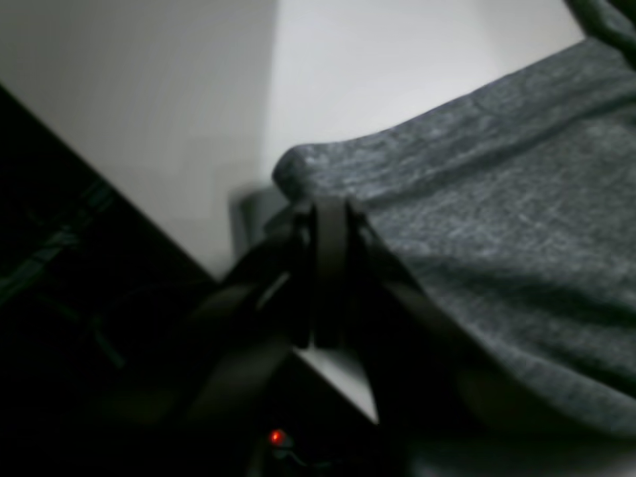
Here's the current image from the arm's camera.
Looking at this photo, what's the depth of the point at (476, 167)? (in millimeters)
Approx. 165 mm
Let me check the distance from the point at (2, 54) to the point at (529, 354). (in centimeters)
Approx. 25 cm
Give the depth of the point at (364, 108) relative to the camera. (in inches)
Approx. 7 in
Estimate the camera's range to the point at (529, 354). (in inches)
Approx. 6 in
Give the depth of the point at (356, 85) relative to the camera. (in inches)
Approx. 7 in
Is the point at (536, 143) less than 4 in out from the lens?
No
